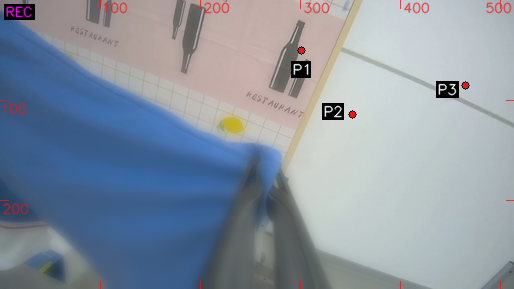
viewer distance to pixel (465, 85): 62.9 centimetres
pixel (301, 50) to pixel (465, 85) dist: 58.2 centimetres
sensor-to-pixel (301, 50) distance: 53.6 centimetres
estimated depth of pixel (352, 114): 74.1 centimetres
